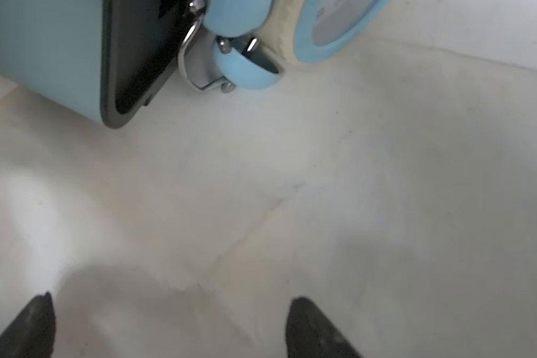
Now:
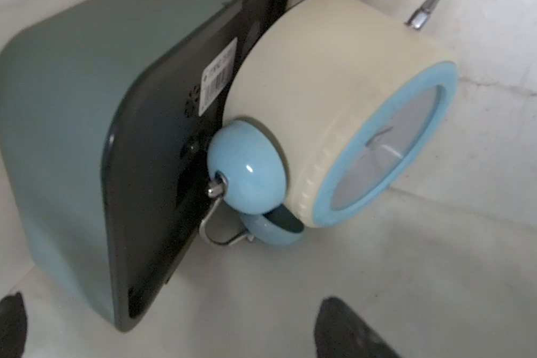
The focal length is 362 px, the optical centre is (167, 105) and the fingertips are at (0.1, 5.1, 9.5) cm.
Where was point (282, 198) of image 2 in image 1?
[265, 19]
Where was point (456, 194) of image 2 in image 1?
[425, 35]
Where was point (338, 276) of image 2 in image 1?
[314, 118]
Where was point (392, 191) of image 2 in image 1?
[366, 36]
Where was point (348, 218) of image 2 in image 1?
[325, 60]
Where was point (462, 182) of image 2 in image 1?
[431, 23]
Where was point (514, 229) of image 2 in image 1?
[475, 61]
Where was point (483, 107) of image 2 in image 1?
out of view
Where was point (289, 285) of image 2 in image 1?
[267, 131]
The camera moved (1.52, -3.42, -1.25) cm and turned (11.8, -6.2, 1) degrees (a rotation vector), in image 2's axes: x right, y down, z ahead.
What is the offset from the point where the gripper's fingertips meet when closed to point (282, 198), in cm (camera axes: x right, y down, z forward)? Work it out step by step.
Match in image 1: (265, 19)
Lens distortion: small, but non-square pixels can throw off triangulation
Depth ≈ 13.7 cm
Right of the camera ≈ 4.4 cm
Down from the camera ≈ 3.3 cm
From the fingertips = (right, down, depth) - fingertips = (4.4, 3.3, 13.7) - (0.1, 5.1, 9.5) = (4.3, -1.8, 4.2) cm
Is that point where the fingertips would close? no
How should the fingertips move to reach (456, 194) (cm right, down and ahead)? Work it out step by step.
Match in image 1: (425, 35)
Lens distortion: small, but non-square pixels can throw off triangulation
Depth ≈ 15.6 cm
Right of the camera ≈ 12.5 cm
Down from the camera ≈ 3.6 cm
From the fingertips = (right, down, depth) - fingertips = (12.5, 3.6, 15.6) - (0.1, 5.1, 9.5) = (12.4, -1.5, 6.1) cm
Is that point where the fingertips would close? no
